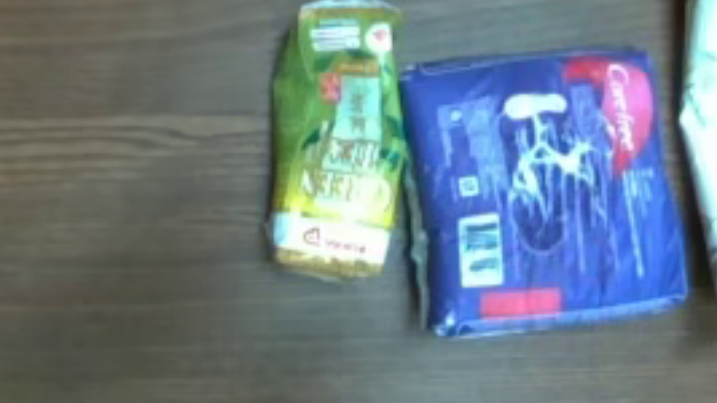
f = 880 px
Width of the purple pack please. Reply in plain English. Looks like 0.118 m.
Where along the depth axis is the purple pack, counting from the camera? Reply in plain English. That's 0.402 m.
